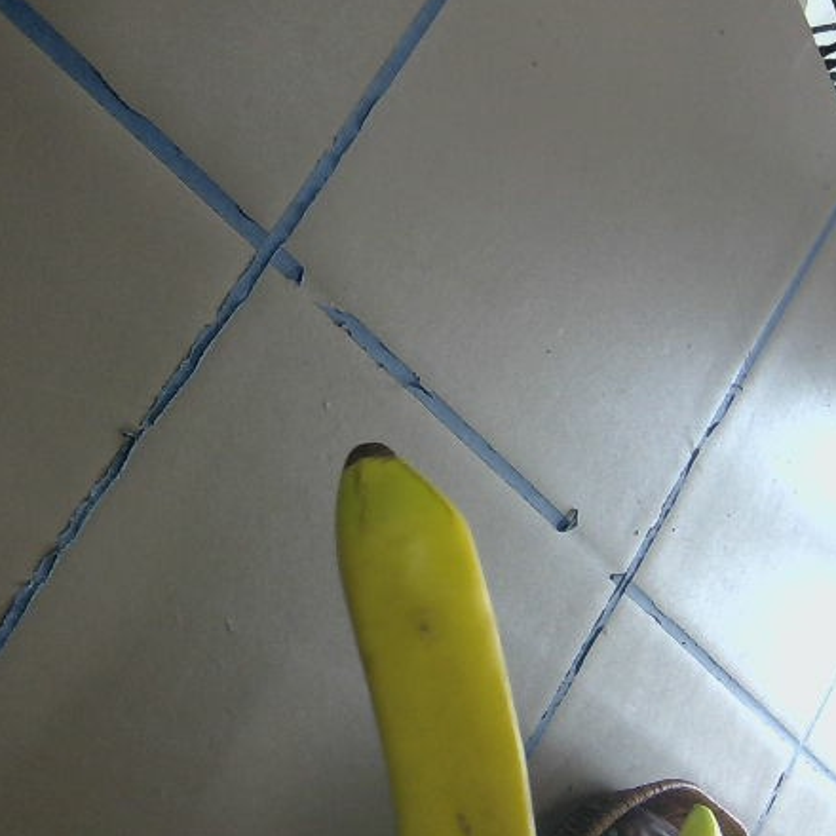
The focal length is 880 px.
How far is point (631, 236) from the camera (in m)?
0.571
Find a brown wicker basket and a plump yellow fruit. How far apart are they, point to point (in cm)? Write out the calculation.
Brown wicker basket: at (667, 797), depth ≈ 66.9 cm
Plump yellow fruit: at (405, 550), depth ≈ 18.7 cm
Difference in the image plane ≈ 37.5 cm
Depth difference = 66.9 - 18.7 = 48.2 cm
Straight-line distance = √(difference in the image plane² + depth difference²) = √(37.5² + 48.2²) = 61.1 cm
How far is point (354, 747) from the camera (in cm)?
52.6
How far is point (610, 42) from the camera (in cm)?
52.5
